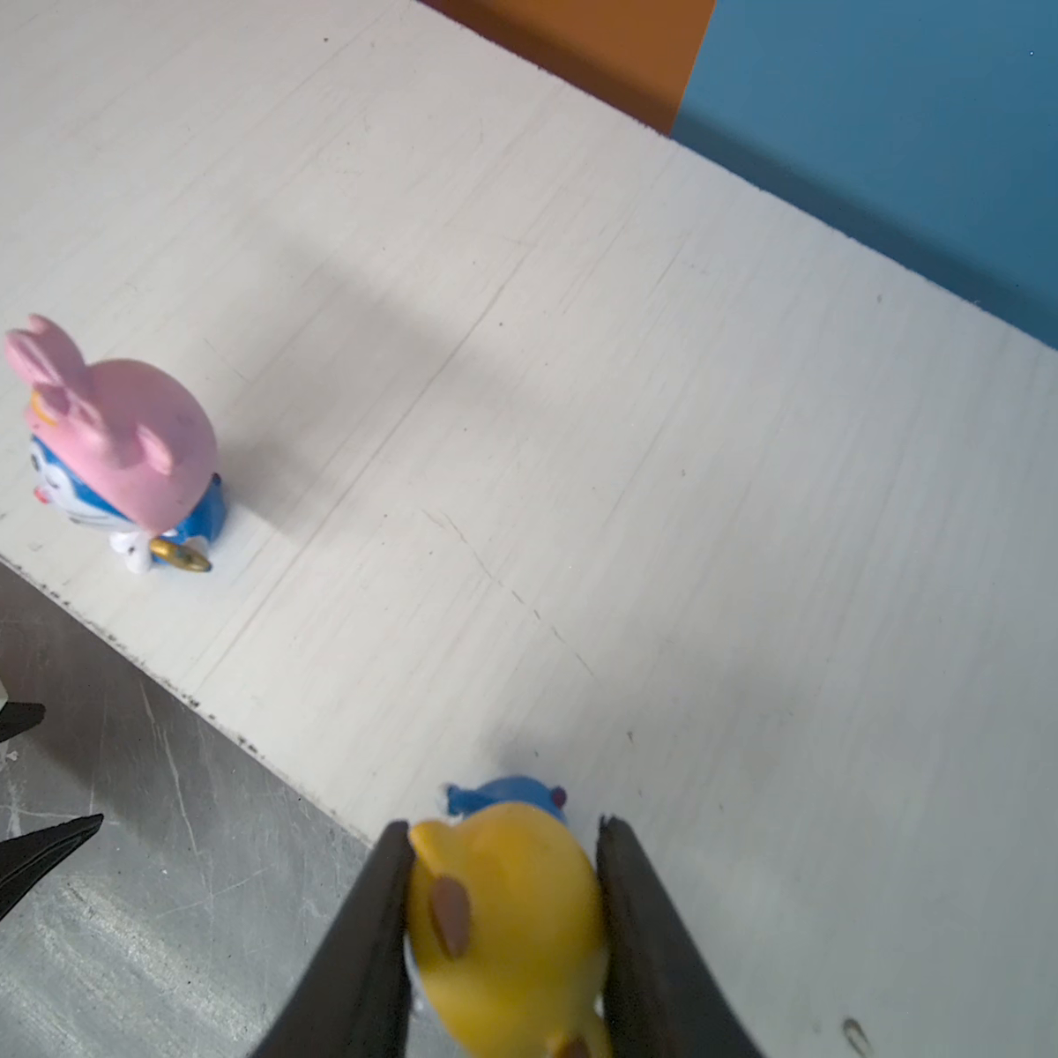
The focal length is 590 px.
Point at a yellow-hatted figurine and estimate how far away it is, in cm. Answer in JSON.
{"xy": [505, 927], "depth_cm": 7.4}
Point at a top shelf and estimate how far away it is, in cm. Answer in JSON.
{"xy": [779, 460], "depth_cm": 15.1}
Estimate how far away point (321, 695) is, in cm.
12.4
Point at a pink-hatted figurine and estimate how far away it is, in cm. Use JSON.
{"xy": [121, 450], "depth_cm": 9.1}
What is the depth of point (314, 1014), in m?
0.06
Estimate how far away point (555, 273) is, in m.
0.17
